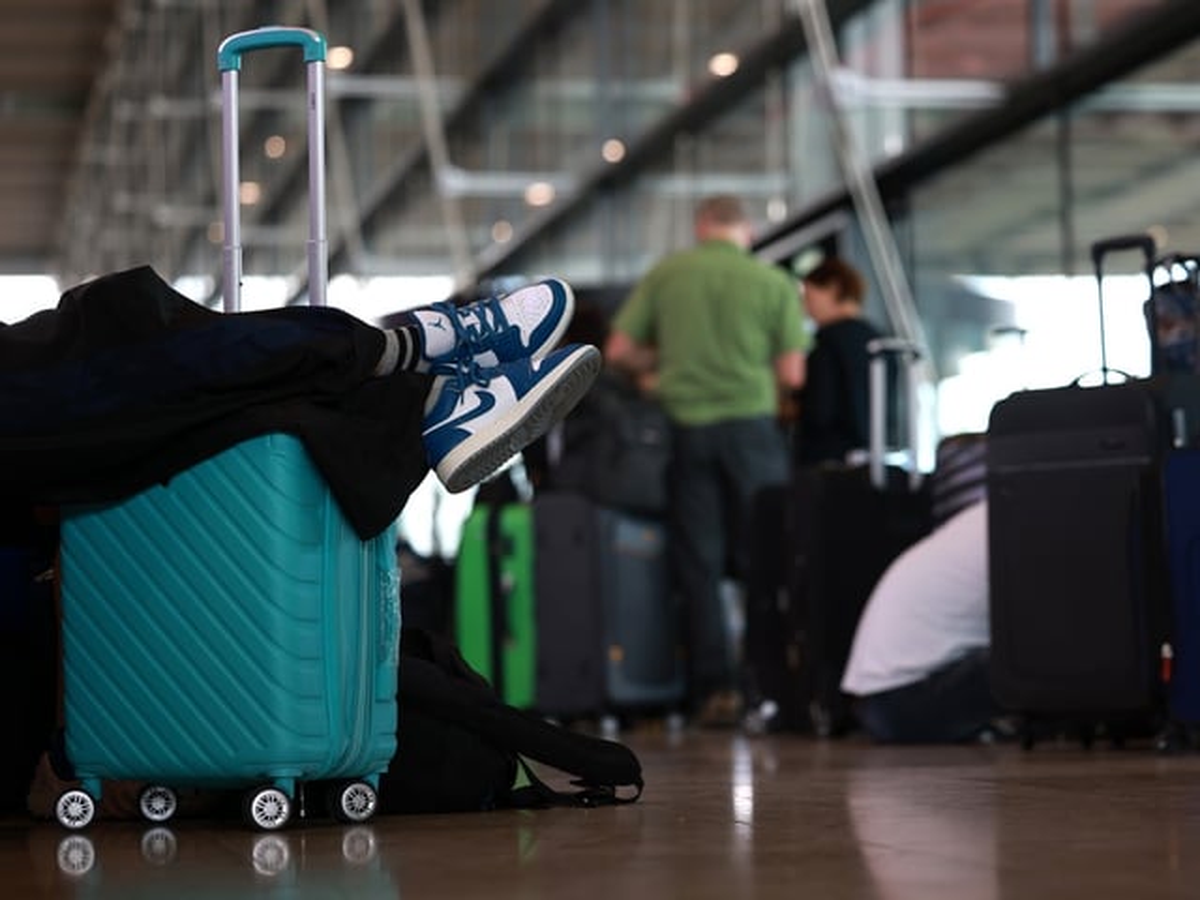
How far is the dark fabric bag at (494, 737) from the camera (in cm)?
552.1
